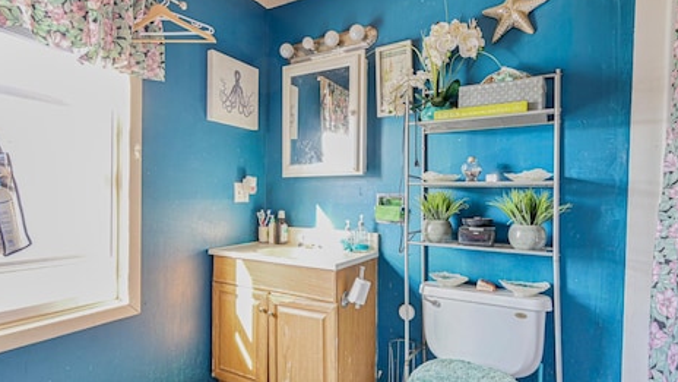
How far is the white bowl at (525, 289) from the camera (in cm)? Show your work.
Endpoints: (500, 284), (551, 287)
True span ≈ 21.8 cm
Span in pixels = sqrt((551 - 500)^2 + (287 - 284)^2) = 51 px
Focal length ≈ 380 px
Distance from the camera = focal length * true span / span in pixels = 380 * 21.8 / 51 = 162.4 cm
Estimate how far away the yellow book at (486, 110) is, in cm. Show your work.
Endpoints: (433, 116), (528, 106)
True span ≈ 40.9 cm
Span in pixels = sqrt((528 - 433)^2 + (116 - 106)^2) = 96 px
Distance from the camera = focal length * true span / span in pixels = 380 * 40.9 / 96 = 161.9 cm
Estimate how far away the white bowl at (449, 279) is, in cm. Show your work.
Endpoints: (429, 275), (468, 280)
True span ≈ 19.0 cm
Span in pixels = sqrt((468 - 429)^2 + (280 - 275)^2) = 39 px
Distance from the camera = focal length * true span / span in pixels = 380 * 19.0 / 39 = 185.1 cm
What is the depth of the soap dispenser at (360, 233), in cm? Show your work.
Endpoints: (361, 214), (361, 251)
True span ≈ 21.1 cm
Span in pixels = 251 - 214 = 37 px
Distance from the camera = focal length * true span / span in pixels = 380 * 21.1 / 37 = 216.7 cm
